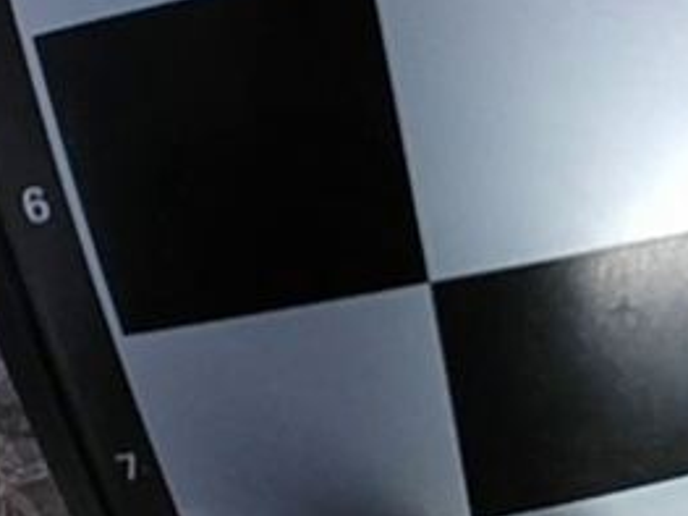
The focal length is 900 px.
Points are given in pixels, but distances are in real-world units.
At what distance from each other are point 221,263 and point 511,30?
1.39 inches

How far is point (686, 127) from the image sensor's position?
0.266 ft

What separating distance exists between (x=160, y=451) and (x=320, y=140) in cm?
4.0

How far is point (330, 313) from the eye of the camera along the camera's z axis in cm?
8.9

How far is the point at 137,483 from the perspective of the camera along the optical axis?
0.324ft

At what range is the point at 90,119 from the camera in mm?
81

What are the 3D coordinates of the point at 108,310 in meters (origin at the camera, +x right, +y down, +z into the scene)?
(-0.024, 0.005, 0.089)

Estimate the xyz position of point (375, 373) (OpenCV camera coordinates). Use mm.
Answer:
(3, 12, 92)

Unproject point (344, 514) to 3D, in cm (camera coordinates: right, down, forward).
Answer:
(0.0, 2.9, 10.0)

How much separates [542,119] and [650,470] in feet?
0.15

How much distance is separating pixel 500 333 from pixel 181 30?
0.04 metres

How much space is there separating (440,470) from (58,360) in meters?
0.04

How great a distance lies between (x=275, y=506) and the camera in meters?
0.10

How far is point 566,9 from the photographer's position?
0.08m

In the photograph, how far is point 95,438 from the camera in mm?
96

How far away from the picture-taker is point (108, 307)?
0.293 ft

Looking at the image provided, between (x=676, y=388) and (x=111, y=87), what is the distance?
6.6 centimetres

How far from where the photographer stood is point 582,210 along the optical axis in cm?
8.5
